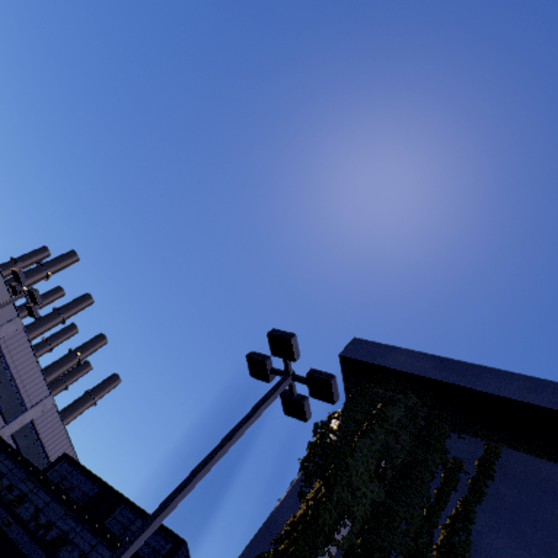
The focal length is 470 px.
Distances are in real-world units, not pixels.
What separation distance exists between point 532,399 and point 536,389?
0.97 feet

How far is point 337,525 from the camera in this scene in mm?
7684

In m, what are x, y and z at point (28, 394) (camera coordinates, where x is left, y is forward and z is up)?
(21.73, 37.94, -9.80)

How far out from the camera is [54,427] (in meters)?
40.5

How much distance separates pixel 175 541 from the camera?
22163 millimetres

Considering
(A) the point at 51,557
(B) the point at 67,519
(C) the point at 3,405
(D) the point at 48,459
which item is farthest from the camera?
(D) the point at 48,459

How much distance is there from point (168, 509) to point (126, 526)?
1759 centimetres

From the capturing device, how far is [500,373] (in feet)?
31.2

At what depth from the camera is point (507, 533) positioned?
8.05m

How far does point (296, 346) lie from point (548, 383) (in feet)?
15.4

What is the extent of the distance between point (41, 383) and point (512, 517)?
3954cm

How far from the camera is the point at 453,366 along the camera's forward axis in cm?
986

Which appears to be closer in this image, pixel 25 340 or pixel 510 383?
pixel 510 383

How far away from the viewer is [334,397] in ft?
36.3

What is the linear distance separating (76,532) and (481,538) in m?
17.9

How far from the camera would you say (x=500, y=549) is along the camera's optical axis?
7.84 meters

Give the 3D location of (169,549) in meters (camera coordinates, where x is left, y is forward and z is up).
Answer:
(5.23, 21.80, -12.24)

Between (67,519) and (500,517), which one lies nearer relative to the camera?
(500,517)

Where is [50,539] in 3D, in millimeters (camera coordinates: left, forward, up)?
(9872, 19433, -11011)

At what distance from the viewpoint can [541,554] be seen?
25.4 feet

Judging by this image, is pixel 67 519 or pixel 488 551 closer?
pixel 488 551

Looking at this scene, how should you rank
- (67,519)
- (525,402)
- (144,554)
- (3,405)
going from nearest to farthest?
(525,402) → (67,519) → (144,554) → (3,405)

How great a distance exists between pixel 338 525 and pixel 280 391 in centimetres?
391
